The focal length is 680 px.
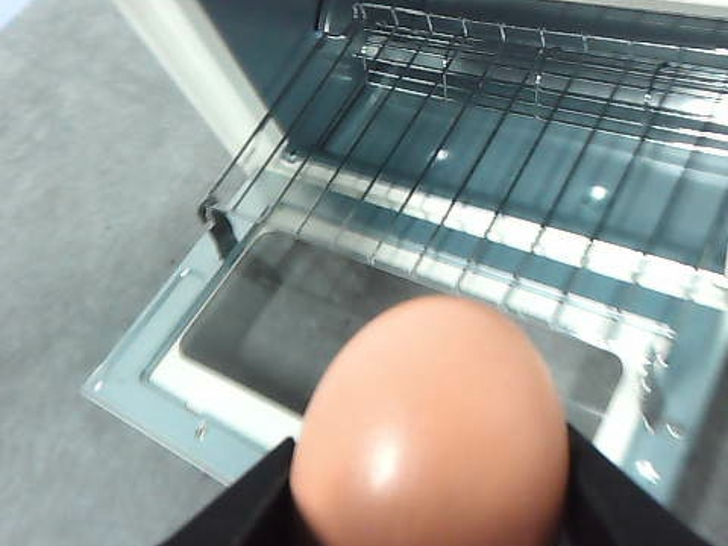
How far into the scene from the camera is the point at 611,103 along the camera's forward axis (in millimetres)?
374

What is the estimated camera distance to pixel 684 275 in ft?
0.904

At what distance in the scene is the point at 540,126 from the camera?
1.301 feet

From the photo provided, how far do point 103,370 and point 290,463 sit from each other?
34.3 centimetres

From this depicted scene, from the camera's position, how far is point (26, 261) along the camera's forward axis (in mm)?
525

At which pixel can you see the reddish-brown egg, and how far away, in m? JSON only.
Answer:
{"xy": [428, 463], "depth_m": 0.088}

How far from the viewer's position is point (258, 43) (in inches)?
15.24

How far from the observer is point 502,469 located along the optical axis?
0.292 feet

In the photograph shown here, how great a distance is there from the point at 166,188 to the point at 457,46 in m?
0.237

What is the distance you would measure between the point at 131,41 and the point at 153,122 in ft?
0.411

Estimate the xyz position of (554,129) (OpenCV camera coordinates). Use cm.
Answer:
(11.0, -8.3, 39.2)

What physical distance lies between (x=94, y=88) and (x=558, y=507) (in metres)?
0.622

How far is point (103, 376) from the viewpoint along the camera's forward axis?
1.375 feet

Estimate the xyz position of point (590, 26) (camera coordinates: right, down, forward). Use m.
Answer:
(0.123, -0.134, 0.368)

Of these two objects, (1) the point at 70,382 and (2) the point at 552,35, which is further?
(1) the point at 70,382

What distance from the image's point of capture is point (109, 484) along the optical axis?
39.5 cm

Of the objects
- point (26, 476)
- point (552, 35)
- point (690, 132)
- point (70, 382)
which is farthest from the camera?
point (70, 382)

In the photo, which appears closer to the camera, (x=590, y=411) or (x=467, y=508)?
(x=467, y=508)
